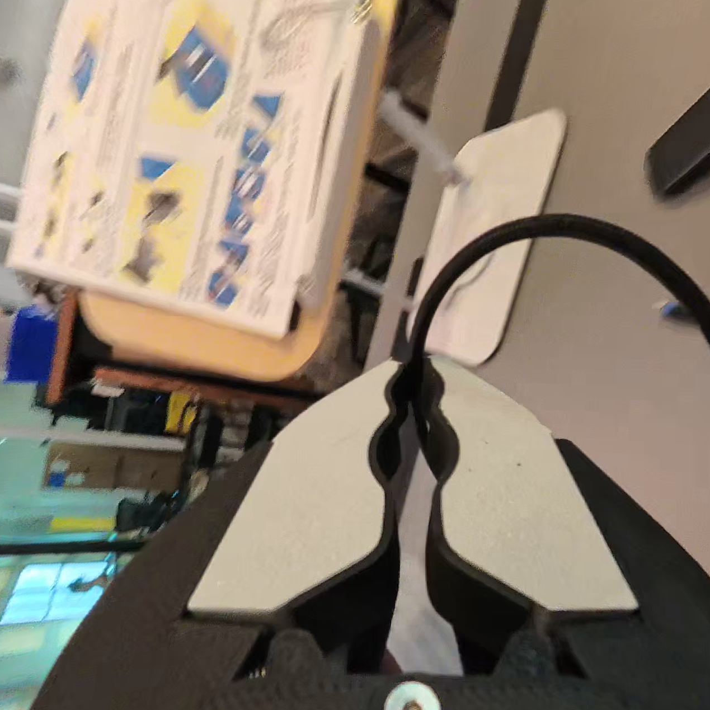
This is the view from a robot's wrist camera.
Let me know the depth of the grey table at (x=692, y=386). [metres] approx. 0.237 metres
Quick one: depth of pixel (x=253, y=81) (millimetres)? approx. 398 millimetres
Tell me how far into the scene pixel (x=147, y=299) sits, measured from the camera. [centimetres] approx. 41.5 centimetres
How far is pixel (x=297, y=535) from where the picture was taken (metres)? approx. 0.073 metres
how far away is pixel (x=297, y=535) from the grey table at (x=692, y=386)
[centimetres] approx. 26.4 centimetres
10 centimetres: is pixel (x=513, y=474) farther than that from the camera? no
